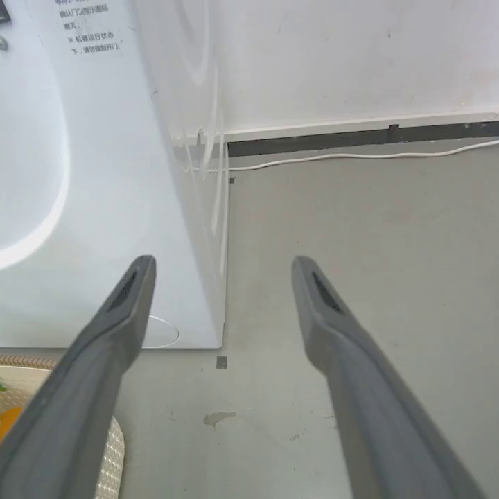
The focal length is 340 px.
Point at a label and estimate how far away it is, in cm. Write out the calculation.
Pixel: (86, 18)
Opposite edges: (63, 29), (117, 23)
Apparent size = √((117 − 63)² + (29 − 23)²) = 54 px
Actual size ≈ 3.3 cm
Distance from the camera = focal length × actual size / apparent size = 340 × 3.3 / 54 = 20.8 cm
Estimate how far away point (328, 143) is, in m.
0.821
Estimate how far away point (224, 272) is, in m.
0.605
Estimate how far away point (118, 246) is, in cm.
34.4
